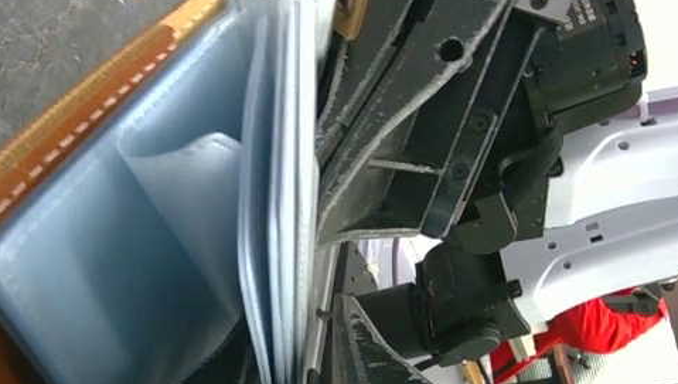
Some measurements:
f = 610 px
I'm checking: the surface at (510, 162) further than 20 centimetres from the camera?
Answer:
yes
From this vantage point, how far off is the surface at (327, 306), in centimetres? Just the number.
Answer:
51.6
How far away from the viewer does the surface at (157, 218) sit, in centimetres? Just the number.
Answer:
11.5
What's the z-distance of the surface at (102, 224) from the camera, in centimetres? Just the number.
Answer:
10.4
